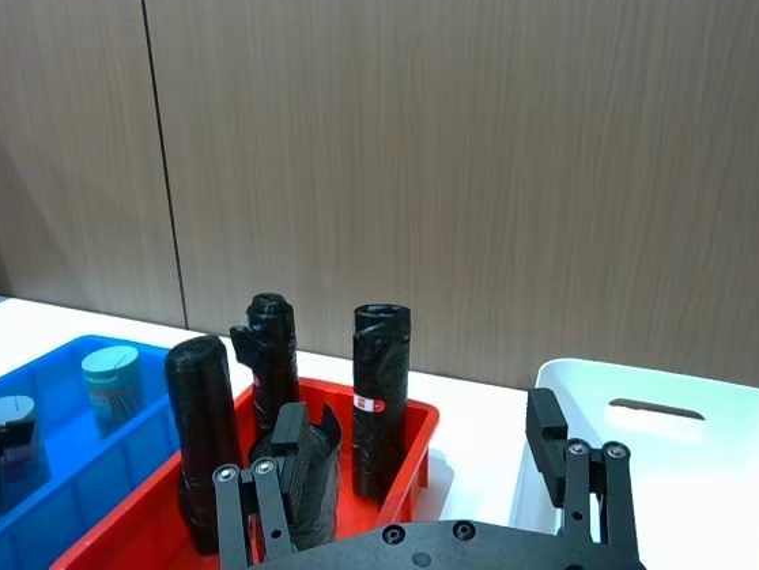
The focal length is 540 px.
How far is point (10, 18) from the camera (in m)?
0.668
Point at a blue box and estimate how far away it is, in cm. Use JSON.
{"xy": [95, 468], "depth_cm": 39.7}
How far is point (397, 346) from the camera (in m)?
0.417
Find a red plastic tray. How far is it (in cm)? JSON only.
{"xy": [143, 535], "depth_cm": 36.2}
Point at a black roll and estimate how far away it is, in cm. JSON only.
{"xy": [382, 325], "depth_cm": 41.1}
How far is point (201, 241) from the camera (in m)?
0.691
